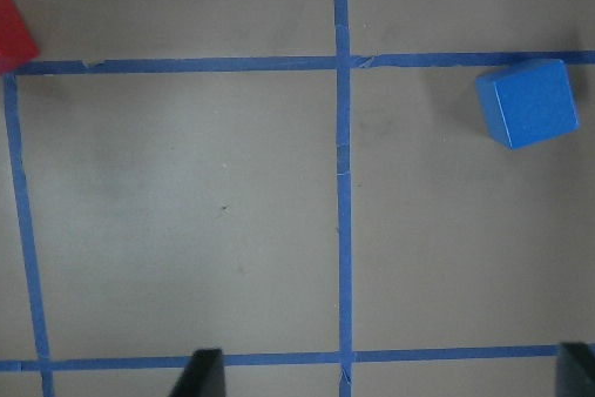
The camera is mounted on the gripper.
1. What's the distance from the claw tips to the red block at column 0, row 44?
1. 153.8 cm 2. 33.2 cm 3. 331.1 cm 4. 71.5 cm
2
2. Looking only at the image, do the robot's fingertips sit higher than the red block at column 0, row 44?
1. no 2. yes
1
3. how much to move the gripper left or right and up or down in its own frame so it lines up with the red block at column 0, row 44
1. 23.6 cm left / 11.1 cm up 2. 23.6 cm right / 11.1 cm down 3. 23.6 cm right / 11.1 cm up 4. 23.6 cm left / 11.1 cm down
1
